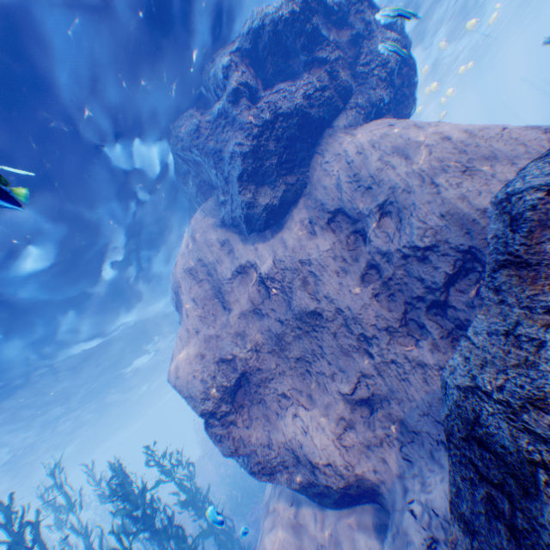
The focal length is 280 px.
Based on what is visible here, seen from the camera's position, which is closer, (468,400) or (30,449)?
(468,400)

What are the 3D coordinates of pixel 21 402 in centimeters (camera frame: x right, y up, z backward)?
(-1327, -667, -1438)

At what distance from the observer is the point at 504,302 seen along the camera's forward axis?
2.50m

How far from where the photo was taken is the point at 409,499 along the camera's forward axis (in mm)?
4504

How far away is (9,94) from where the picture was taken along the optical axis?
5215mm

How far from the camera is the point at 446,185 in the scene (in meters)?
4.71

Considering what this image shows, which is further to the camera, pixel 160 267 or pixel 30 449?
pixel 30 449

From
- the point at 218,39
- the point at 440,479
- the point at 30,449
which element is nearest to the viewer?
the point at 440,479

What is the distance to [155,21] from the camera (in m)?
6.07

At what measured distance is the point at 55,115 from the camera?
237 inches

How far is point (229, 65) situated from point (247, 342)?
673 cm

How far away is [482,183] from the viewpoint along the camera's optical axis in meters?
4.50

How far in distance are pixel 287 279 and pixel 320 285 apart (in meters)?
0.87

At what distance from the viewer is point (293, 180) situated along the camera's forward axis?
7.18 metres

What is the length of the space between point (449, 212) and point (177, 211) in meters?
10.4

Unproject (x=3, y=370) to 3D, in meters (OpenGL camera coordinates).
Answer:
(-11.17, -3.94, -11.30)

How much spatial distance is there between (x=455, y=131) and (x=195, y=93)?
7.04 meters

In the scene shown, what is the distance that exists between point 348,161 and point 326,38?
3021mm

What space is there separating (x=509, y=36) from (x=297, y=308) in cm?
5728

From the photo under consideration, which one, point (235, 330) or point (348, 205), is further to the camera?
point (235, 330)

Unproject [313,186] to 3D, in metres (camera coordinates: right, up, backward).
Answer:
(0.98, 2.29, -7.08)

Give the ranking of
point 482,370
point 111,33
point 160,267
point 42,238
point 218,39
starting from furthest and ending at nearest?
point 160,267 → point 42,238 → point 218,39 → point 111,33 → point 482,370

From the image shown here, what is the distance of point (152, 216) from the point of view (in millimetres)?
10984
